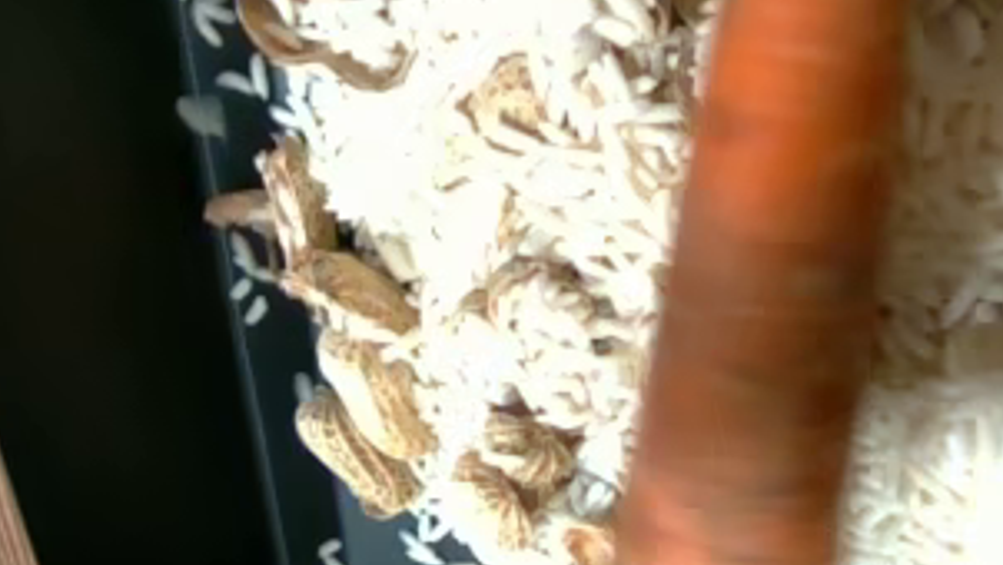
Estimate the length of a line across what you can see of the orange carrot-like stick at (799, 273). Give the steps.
Actual size ~ 1.8 cm
Edge pixels: (676, 254), (873, 285)
Size in pixels = sqrt((873 - 676)**2 + (285 - 254)**2) = 199 px
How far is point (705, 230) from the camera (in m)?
0.102
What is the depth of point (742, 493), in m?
0.110
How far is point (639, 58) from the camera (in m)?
0.113
